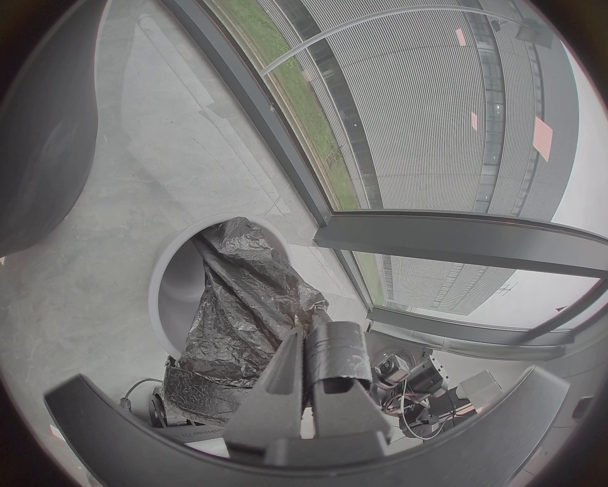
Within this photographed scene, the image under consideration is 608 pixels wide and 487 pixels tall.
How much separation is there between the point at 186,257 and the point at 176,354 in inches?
10.24

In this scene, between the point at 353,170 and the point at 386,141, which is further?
the point at 353,170

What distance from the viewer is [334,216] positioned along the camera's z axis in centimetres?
75.5

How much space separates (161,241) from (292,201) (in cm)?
44.9

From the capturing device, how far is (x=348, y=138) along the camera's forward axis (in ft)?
1.492

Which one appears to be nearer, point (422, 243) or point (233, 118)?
point (233, 118)

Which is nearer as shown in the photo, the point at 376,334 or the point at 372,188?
the point at 372,188

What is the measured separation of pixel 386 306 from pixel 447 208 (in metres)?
1.353

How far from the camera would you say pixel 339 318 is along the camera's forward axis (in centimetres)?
109.3

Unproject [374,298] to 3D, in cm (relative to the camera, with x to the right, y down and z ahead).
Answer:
(68.2, 52.7, 146.7)

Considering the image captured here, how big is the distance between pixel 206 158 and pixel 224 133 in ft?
0.313

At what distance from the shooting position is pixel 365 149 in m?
0.462

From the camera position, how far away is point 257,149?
465 millimetres

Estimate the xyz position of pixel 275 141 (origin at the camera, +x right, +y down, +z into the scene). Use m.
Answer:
(-0.094, -0.332, 0.473)

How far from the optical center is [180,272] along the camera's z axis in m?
0.327

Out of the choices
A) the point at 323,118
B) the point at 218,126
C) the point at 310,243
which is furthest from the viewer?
the point at 310,243

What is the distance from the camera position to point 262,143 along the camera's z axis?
1.557 ft

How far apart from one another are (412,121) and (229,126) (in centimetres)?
50.4

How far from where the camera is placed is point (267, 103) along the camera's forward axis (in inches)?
16.11

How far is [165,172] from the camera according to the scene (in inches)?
11.02

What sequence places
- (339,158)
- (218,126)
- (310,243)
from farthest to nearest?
(310,243) → (339,158) → (218,126)

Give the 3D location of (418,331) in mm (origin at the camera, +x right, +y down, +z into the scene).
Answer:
(1191, 905, 1373)

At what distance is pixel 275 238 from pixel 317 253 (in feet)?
1.772
